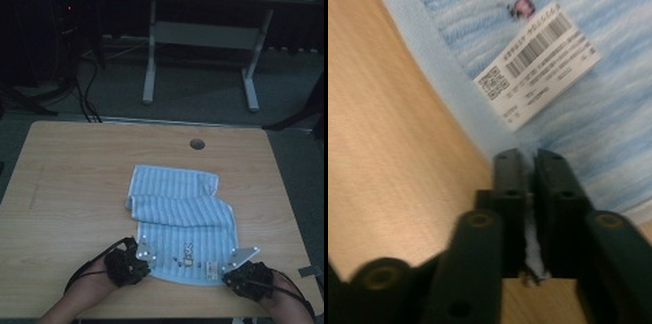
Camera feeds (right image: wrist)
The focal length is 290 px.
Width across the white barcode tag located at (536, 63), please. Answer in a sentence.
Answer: I'd estimate 1.2 in.
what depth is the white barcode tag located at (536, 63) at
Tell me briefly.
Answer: 4.8 in.
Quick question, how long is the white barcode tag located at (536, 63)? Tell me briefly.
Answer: Estimated 1.9 in.
